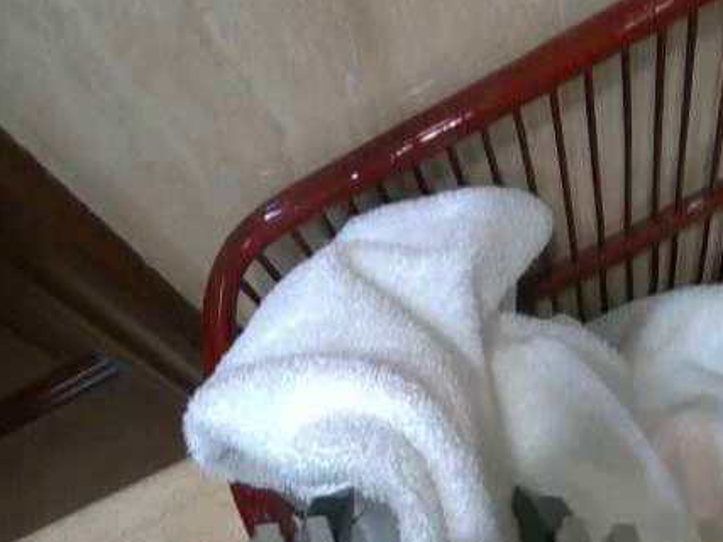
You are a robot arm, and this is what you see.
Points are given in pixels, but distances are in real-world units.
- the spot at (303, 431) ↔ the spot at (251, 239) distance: 0.106 m.
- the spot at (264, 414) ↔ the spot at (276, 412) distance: 0.005 m.
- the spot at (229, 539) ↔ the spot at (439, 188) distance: 0.545 m.
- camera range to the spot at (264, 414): 0.195 m.
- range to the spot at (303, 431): 0.188 m.
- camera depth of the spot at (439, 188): 0.290 m.
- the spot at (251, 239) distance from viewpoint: 0.274 m.
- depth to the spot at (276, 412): 0.194 m.
